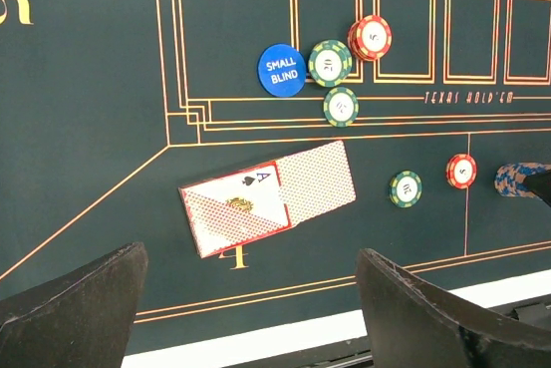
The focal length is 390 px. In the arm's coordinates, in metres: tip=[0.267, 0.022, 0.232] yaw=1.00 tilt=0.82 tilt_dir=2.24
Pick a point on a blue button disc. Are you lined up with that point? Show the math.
Blue button disc: at (280, 66)
Going straight down, the gripper lands at: (181, 203)
Error right in the image ≈ 0.095 m
Error up in the image ≈ 0.125 m
Image right, in the arm's axes = (cos(yaw), sin(yaw)) = (cos(1.00), sin(1.00)) = (0.540, 0.841)
Image up, in the arm's axes = (-sin(yaw), cos(yaw)) = (-0.841, 0.540)
Move = error right × image right + error up × image up = 0.095 × (0.540, 0.841) + 0.125 × (-0.841, 0.540) = (-0.054, 0.147) m
Goal = tip + move = (0.267, 0.022) + (-0.054, 0.147) = (0.213, 0.169) m
Length of the move = √((-0.054)² + 0.147²) = 0.157 m
Lined up (within 0.02 m)? 0.157 ≥ 0.02, so no
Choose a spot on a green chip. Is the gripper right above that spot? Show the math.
Green chip: at (331, 59)
Going straight down, the gripper lands at: (181, 203)
Error right in the image ≈ 0.143 m
Error up in the image ≈ 0.133 m
Image right, in the arm's axes = (cos(yaw), sin(yaw)) = (cos(1.00), sin(1.00)) = (0.540, 0.841)
Image up, in the arm's axes = (-sin(yaw), cos(yaw)) = (-0.841, 0.540)
Move = error right × image right + error up × image up = 0.143 × (0.540, 0.841) + 0.133 × (-0.841, 0.540) = (-0.035, 0.192) m
Goal = tip + move = (0.267, 0.022) + (-0.035, 0.192) = (0.232, 0.214) m
Length of the move = √((-0.035)² + 0.192²) = 0.195 m
Lined up (within 0.02 m)? 0.195 ≥ 0.02, so no
